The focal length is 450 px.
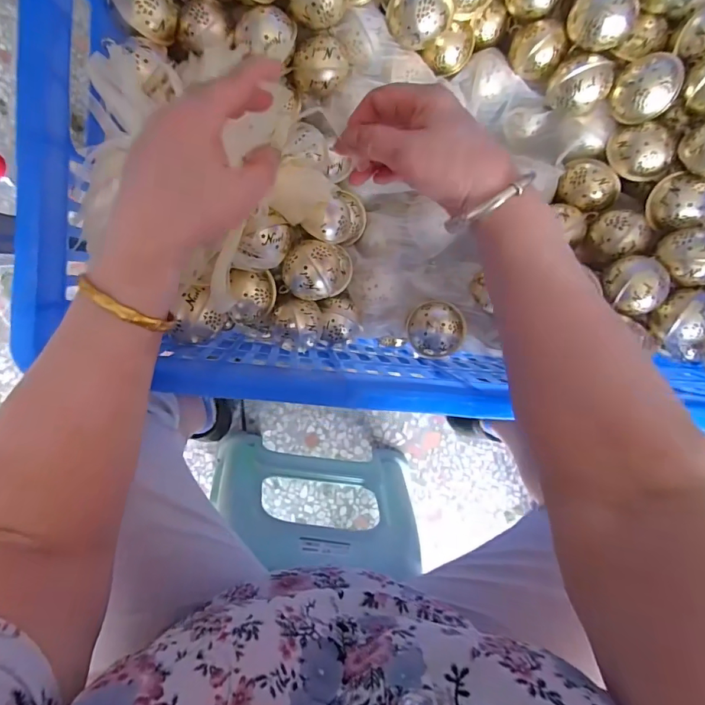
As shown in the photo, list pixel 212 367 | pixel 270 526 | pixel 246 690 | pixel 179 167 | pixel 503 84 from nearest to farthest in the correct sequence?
pixel 246 690 < pixel 179 167 < pixel 212 367 < pixel 503 84 < pixel 270 526

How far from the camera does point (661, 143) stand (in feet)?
1.449

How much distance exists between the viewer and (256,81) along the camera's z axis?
0.246m

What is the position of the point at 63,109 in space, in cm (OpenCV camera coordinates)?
(-20.7, -17.4, 28.4)

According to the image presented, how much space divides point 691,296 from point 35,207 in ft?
1.814

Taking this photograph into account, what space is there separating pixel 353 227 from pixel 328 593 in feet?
1.125

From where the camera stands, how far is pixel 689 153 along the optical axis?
438 millimetres

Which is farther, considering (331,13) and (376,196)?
(376,196)

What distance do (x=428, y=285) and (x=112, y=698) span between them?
43.9 cm

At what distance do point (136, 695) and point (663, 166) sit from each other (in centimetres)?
57.9

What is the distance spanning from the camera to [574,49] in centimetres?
43.2

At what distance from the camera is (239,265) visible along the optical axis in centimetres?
37.9

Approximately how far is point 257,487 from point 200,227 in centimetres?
44.8

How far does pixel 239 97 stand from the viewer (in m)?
0.232

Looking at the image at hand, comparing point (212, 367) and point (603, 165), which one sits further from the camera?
point (603, 165)

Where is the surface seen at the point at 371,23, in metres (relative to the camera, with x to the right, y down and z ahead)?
(0.017, -0.316, 0.404)

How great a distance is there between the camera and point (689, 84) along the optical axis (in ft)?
1.381

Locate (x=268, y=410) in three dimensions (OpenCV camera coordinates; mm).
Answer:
(-141, 90, 735)

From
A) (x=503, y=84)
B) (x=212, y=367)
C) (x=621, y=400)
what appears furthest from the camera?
(x=503, y=84)

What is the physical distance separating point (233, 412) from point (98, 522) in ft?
1.628

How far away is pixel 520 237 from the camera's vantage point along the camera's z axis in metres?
0.275

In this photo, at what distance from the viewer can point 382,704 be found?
195 millimetres

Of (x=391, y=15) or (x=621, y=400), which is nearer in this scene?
(x=621, y=400)
